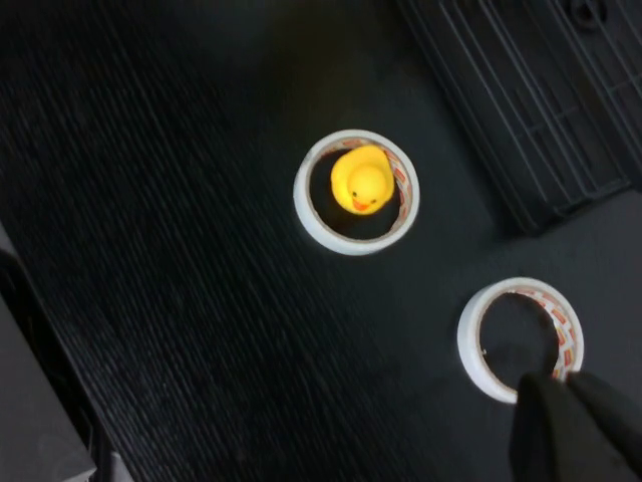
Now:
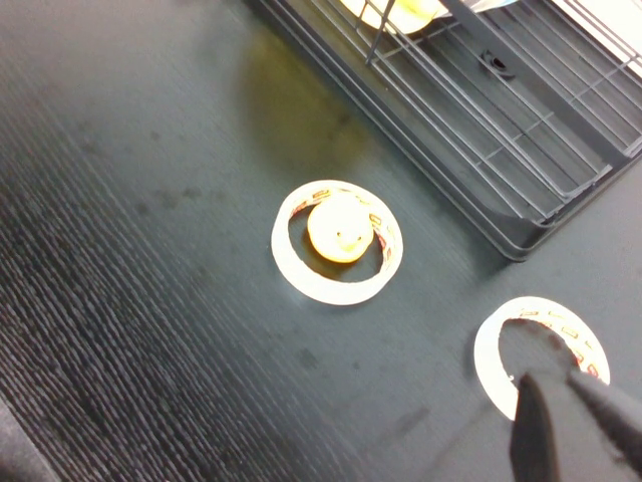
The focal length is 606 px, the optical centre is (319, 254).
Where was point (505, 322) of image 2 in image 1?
[499, 296]
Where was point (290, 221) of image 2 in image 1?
[316, 165]
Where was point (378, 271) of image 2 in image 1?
[389, 229]
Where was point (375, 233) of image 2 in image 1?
[397, 188]
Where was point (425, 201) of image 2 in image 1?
[457, 160]
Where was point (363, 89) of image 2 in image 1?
[424, 27]
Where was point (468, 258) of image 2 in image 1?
[484, 226]
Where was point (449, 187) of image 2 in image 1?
[486, 149]
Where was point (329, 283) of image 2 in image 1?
[338, 236]
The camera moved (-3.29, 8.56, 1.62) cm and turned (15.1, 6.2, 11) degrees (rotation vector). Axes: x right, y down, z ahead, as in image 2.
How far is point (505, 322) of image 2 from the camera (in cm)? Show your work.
Same point in image 1: (499, 296)
Lens distortion: small
With the camera's turn undone = (499, 296) rotated by (-15.1, -6.2, -11) degrees = (457, 428)
Parallax in y = 428 - 322 = 106 px
Pixels from centre = 428 - 254 = 174 px
Depth = (focal length * move down - pixels from centre * move ahead) / parallax = (606 * 8.56 - 174 * 1.62) / 106 = (5187.36 - 281.88) / 106 = 4905.48 / 106 = 46.3 cm
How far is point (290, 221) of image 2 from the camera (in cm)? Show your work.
Same point in image 1: (316, 165)
Lens distortion: small
With the camera's turn undone = (316, 165) rotated by (-15.1, -6.2, -11) degrees = (249, 333)
Parallax in y = 333 - 221 = 112 px
Pixels from centre = 333 - 254 = 79 px
Depth = (focal length * move down - pixels from centre * move ahead) / parallax = (606 * 8.56 - 79 * 1.62) / 112 = (5187.36 - 127.98) / 112 = 5059.38 / 112 = 45.2 cm
